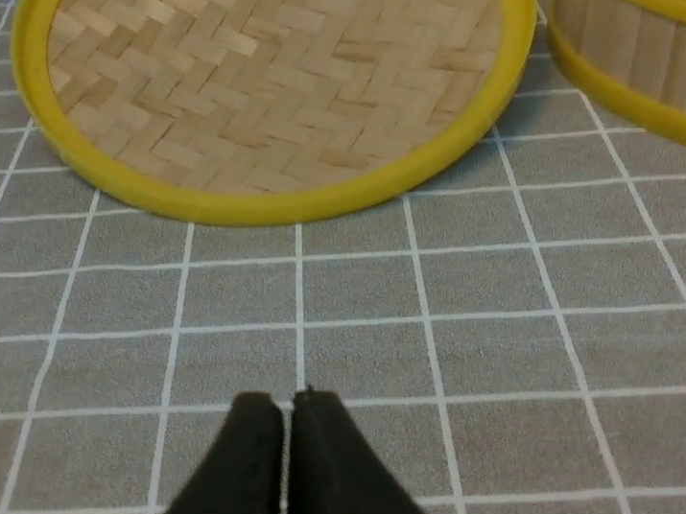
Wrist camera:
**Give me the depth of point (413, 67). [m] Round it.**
About 0.43 m.

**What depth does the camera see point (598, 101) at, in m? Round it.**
Its depth is about 0.44 m.

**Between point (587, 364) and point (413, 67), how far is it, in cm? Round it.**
roughly 18 cm

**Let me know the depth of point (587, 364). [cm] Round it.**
The depth is 31 cm.

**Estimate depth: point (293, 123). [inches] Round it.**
The depth is 16 in.

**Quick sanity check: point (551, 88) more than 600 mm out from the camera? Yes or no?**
no

